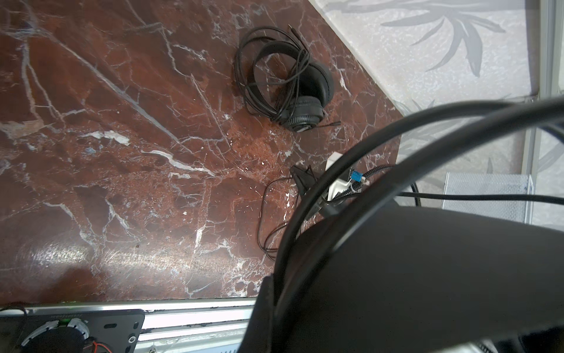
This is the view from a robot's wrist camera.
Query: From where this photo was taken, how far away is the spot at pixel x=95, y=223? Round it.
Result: 30 cm
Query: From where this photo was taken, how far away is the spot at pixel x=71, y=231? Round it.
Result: 29 cm
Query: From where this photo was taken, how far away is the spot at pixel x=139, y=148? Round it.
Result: 33 cm
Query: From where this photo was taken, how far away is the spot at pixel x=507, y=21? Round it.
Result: 47 cm
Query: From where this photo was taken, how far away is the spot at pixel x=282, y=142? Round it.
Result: 50 cm
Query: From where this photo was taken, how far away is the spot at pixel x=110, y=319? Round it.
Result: 31 cm
